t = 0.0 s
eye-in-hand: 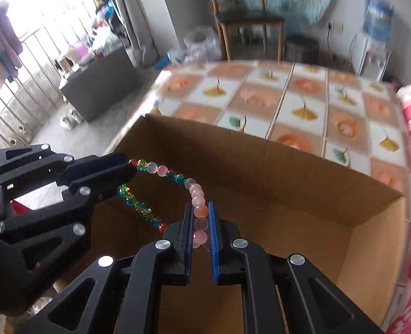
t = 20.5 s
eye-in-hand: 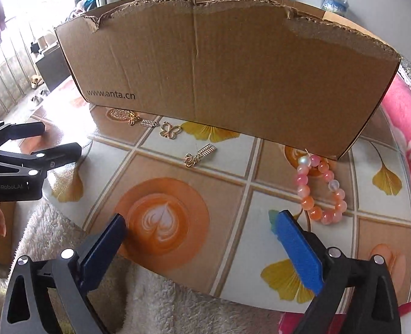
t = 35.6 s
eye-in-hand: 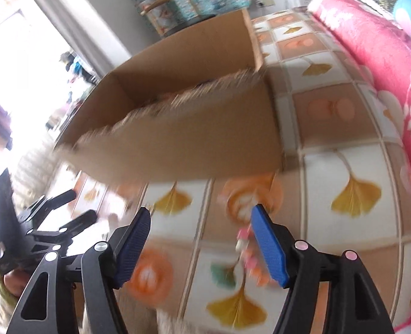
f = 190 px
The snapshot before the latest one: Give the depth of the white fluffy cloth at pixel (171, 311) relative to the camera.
8.4cm
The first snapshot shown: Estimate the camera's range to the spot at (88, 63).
93.5cm
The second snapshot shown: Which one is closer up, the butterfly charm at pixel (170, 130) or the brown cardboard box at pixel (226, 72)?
the brown cardboard box
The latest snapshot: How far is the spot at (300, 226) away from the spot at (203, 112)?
12.5cm
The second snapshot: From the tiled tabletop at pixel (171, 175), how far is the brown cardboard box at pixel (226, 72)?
8.3cm
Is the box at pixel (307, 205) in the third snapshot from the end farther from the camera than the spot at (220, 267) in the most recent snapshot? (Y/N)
Y
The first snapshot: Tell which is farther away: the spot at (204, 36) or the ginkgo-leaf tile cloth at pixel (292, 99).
the spot at (204, 36)
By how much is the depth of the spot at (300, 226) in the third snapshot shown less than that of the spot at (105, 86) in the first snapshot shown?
94.4cm
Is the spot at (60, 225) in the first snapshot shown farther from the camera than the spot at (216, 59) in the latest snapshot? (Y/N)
N
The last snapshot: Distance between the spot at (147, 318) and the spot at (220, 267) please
10.7cm
